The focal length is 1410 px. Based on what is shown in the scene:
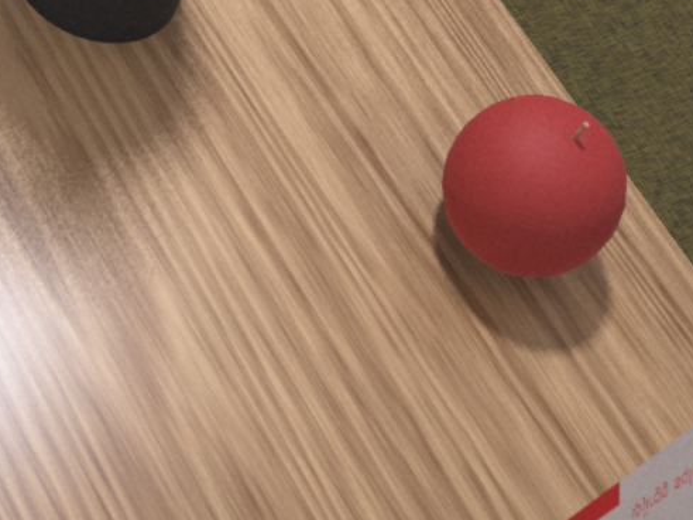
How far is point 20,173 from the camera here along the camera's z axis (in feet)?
1.863

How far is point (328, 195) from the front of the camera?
619mm

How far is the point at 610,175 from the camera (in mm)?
589

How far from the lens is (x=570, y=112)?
1.953 ft

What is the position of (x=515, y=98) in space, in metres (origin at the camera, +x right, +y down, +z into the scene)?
(0.073, -0.069, 0.604)

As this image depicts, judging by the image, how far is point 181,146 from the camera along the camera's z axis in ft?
1.980

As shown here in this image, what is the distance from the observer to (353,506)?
54.6 centimetres

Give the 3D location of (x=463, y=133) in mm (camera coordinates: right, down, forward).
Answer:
(50, -54, 604)

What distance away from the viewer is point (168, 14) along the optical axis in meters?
0.627

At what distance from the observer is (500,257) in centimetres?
59.6

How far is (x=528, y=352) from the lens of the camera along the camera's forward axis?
0.614 meters

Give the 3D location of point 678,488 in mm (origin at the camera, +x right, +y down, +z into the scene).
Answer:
(101, 69, 429)
